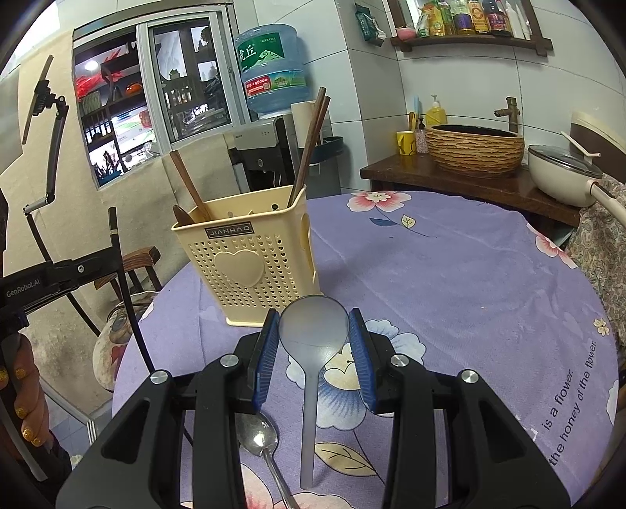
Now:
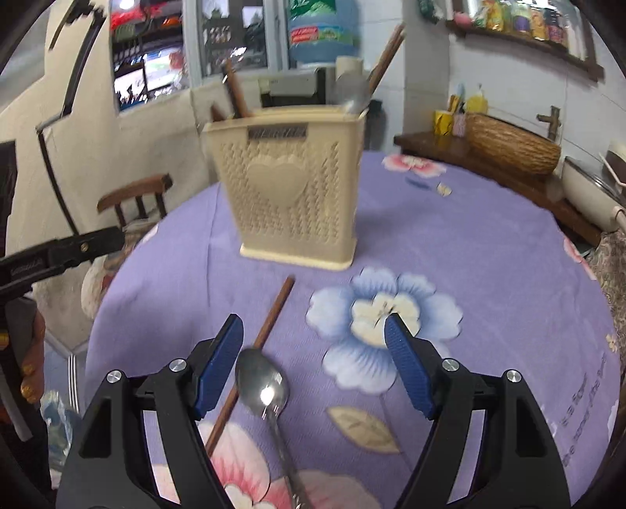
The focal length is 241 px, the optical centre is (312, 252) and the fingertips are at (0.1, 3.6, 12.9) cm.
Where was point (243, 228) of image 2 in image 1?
[224, 305]
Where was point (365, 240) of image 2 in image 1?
[333, 293]
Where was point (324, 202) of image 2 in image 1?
[282, 278]
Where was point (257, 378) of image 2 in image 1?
[250, 427]
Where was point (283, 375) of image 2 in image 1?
[272, 422]
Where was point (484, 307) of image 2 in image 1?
[448, 336]
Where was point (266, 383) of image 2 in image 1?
[258, 430]
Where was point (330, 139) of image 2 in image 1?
[271, 230]
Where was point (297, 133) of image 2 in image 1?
[245, 229]
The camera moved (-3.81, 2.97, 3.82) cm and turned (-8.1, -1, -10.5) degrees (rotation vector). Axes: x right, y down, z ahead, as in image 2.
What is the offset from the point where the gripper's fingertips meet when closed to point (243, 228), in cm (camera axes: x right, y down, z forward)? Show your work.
In image 1: (224, 305)
Lens distortion: too large to triangulate
Depth by eye: about 25.7 cm
Right of the camera: about -7.5 cm
Down from the camera: about -2.7 cm
Offset = (right, down, depth) - fingertips = (-7.5, -2.7, 25.7) - (0.1, 3.6, 12.9) = (-7.6, -6.3, 12.8) cm
Would the fingertips close on that exact spot? no
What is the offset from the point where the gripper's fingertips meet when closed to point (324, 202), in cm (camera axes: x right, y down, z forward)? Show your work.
In image 1: (282, 278)
Lens distortion: small
Without the rotation = (282, 278) rotated by (8.1, 1, 10.5) degrees = (285, 239)
Parallax in x = 285 - 324 = -39 px
Pixels from centre = 285 - 312 = -27 px
Depth = (focal length * move right - pixels from centre * move ahead) / parallax = (241 * (-3.81) - (-27) * 3.82) / (-39) = (-918.21 - (-103.14)) / (-39) = -815.07 / (-39) = 20.9 cm
Right of the camera = (x - centre x) * depth / focal length = (324 - 312) * 20.9 / 241 = 1.0 cm
Down from the camera = (y - centre y) * depth / focal length = (202 - 252) * 20.9 / 241 = -4.3 cm
Offset = (right, down, depth) - fingertips = (1.0, -4.3, 20.9) - (0.1, 3.6, 12.9) = (0.9, -7.9, 8.0) cm
Would the fingertips close on that exact spot? no
